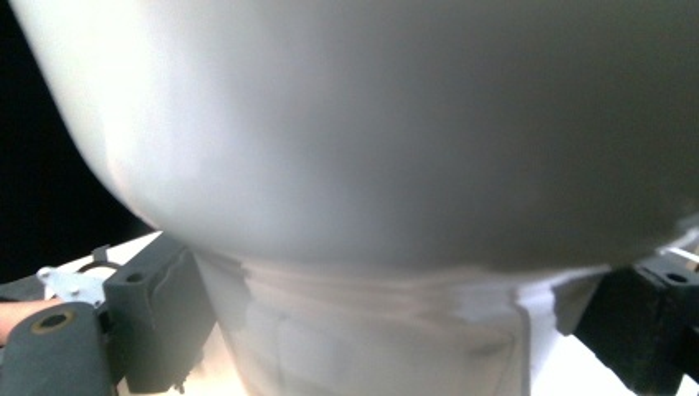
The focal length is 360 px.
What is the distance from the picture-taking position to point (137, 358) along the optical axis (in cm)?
6.9

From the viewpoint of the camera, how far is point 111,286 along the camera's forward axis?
64mm

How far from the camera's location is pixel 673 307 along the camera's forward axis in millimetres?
63

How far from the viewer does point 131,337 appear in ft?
0.22

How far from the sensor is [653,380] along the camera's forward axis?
6.7 cm
